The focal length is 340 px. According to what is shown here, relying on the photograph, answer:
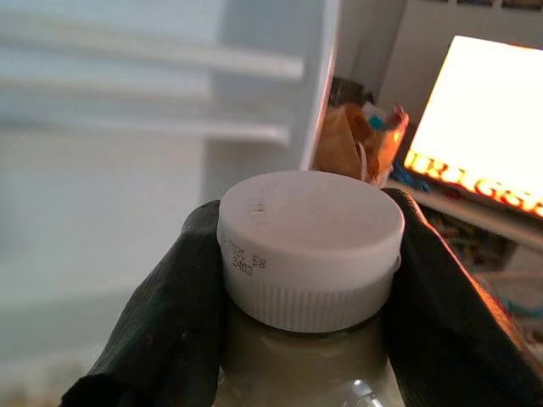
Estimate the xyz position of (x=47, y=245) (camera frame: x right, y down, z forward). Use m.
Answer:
(-0.179, 0.037, 0.276)

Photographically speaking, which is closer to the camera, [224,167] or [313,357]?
[313,357]

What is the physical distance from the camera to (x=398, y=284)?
0.07 m

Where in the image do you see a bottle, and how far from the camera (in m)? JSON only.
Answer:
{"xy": [310, 246], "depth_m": 0.057}

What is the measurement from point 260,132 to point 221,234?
0.634ft

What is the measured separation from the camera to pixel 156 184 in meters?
0.29

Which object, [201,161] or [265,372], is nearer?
[265,372]

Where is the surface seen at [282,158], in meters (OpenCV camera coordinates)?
(0.010, -0.030, 0.256)

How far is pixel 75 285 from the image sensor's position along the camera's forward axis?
301 mm

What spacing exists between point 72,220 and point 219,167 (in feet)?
0.41

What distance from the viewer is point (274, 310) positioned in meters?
0.06

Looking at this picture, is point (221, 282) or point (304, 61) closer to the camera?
point (221, 282)

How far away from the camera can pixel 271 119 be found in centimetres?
24.5

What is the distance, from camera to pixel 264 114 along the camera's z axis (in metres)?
0.25

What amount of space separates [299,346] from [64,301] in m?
0.31

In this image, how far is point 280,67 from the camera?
0.765 feet

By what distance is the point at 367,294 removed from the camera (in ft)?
0.20
